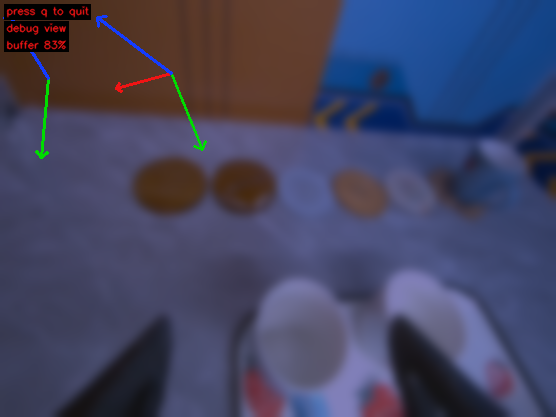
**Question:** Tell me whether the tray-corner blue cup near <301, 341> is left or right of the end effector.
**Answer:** Right.

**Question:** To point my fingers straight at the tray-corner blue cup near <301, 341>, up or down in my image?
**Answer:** Down.

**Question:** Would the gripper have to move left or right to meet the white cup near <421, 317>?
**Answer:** Right.

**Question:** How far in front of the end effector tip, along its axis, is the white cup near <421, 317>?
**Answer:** 0.135 m.

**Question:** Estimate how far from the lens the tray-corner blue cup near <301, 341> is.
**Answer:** 0.301 m.

